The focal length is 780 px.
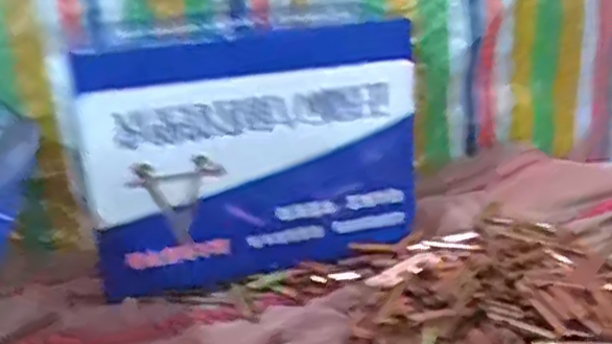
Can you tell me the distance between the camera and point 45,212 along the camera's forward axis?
40.62 inches

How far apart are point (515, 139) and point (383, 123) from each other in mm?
284

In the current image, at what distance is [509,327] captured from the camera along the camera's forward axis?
788mm

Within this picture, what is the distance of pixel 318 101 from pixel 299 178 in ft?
0.62

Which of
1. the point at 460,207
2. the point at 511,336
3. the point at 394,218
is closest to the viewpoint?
the point at 511,336

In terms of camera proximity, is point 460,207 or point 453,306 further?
point 460,207

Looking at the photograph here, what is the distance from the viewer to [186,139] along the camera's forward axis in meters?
0.87

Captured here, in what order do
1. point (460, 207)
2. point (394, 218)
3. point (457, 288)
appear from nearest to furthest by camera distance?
1. point (457, 288)
2. point (394, 218)
3. point (460, 207)

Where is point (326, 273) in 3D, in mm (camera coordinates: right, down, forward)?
(25, 122, 942)

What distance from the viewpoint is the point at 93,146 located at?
0.85 meters

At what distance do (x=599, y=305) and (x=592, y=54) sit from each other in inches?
18.79

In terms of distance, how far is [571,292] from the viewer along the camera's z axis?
0.80 meters

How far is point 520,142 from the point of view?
1.12m

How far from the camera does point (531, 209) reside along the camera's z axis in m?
1.14

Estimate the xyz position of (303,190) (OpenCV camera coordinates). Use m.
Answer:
(-0.003, 0.026, 1.071)

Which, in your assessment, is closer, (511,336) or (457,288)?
(511,336)

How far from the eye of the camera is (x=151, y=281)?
0.92 m

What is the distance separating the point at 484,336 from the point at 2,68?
2.102 feet

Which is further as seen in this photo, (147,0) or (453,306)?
(147,0)

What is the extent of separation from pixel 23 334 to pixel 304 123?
38.4 centimetres

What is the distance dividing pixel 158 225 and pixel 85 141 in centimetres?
12.7

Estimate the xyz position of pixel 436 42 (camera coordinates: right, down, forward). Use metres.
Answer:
(0.180, -0.179, 1.081)

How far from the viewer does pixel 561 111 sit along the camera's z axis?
3.874 feet
